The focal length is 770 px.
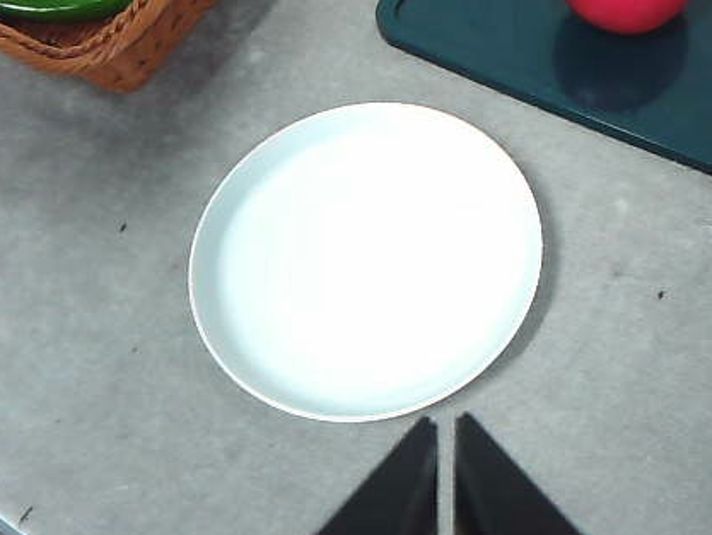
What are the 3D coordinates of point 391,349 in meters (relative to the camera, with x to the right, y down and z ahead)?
(0.018, 0.041, 0.389)

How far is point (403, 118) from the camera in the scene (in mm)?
439

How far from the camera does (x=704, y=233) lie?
1.271 feet

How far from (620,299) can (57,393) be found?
295 millimetres

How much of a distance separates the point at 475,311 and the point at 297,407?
9.9cm

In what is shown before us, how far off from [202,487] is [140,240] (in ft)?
0.489

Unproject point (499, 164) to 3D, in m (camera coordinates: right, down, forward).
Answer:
(0.078, -0.056, 0.413)

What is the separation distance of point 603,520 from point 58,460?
10.45 inches

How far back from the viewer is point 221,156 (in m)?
0.470

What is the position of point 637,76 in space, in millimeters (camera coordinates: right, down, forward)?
(164, -112, 434)

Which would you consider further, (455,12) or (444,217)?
(455,12)

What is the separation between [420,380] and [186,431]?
0.120 metres

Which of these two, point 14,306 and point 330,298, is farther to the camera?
point 14,306

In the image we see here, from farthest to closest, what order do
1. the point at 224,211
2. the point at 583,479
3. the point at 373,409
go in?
the point at 224,211
the point at 373,409
the point at 583,479

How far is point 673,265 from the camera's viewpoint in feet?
1.258

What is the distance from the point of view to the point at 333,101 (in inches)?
18.63

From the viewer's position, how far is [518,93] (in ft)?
1.456

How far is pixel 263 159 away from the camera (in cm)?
44.4

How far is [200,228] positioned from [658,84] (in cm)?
27.0

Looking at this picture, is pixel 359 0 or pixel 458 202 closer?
pixel 458 202

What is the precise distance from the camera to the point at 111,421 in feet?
1.339

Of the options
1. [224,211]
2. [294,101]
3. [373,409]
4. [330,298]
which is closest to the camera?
[373,409]

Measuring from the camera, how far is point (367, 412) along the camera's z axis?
36.9 cm
